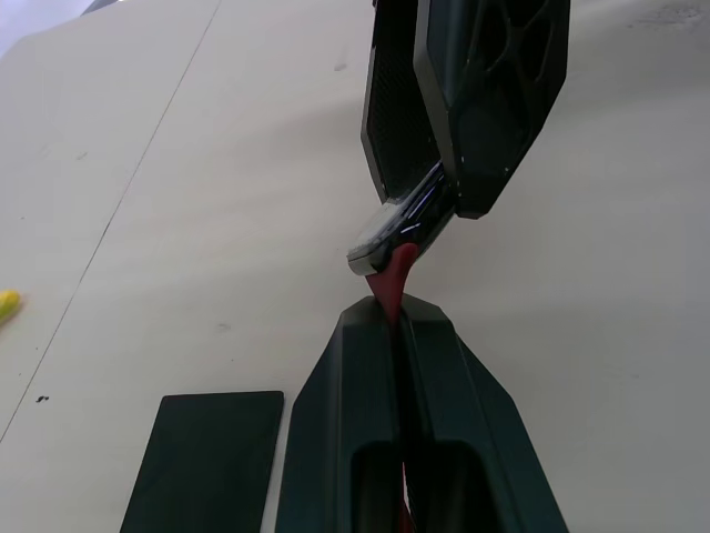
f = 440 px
the maroon strap near column 395, row 278 camera range: 8.2 centimeters
the surface at column 488, row 28 camera range: 7.2 centimeters
the surface at column 260, row 318 camera range: 18.5 centimeters
